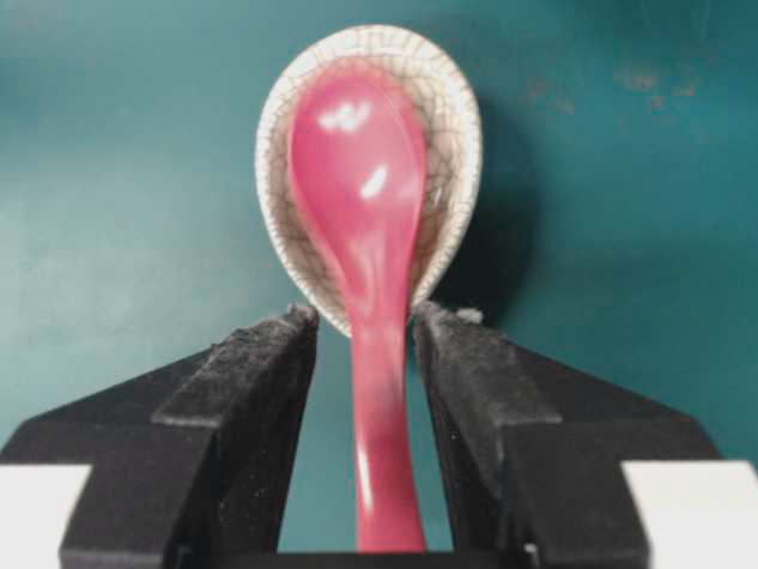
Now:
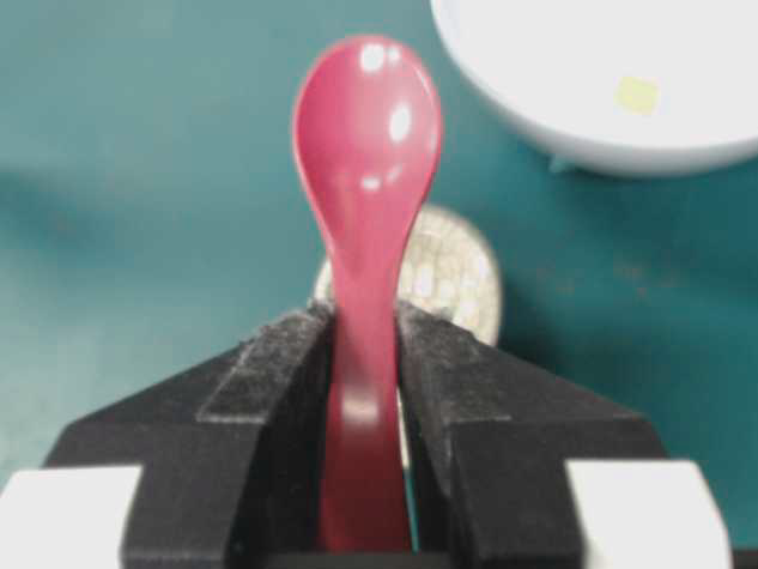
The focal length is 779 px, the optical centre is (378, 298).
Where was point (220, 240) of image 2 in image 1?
[143, 85]
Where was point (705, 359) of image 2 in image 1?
[737, 182]
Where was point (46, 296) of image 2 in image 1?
out of view
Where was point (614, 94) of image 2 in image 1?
out of view
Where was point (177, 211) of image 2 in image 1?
[88, 53]
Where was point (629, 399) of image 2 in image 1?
[643, 239]
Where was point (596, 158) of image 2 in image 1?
out of view
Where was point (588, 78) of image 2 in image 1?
out of view
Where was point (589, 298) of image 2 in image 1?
[593, 118]
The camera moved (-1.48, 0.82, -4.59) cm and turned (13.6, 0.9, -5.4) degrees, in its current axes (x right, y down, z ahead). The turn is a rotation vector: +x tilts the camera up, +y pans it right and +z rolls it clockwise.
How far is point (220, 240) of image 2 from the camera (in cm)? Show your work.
Same point in image 1: (143, 85)
Lens distortion: small
Corrected for the turn = (143, 85) rotated by (-13.6, -0.9, 5.4) degrees = (151, 253)
Disparity in x = 151 - 220 = -69 px
Pixels from centre = 151 - 378 = -227 px
Depth = (focal length · move right - pixels from centre · move ahead) / disparity = (779 · (-1.48) - (-227) · (-4.59)) / (-69) = (-1152.92 - 1041.93) / (-69) = -2194.85 / (-69) = 31.8 cm
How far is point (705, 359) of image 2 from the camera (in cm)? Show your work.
Same point in image 1: (737, 182)
Lens distortion: small
Corrected for the turn = (737, 182) rotated by (-13.6, -0.9, 5.4) degrees = (722, 401)
Disparity in y = 401 - 359 = 42 px
Pixels from centre = 401 - 298 = 103 px
Depth = (focal length · move down - pixels from centre · move ahead) / disparity = (779 · 0.82 - 103 · (-4.59)) / 42 = (638.78 - (-472.77)) / 42 = 1111.55 / 42 = 26.5 cm
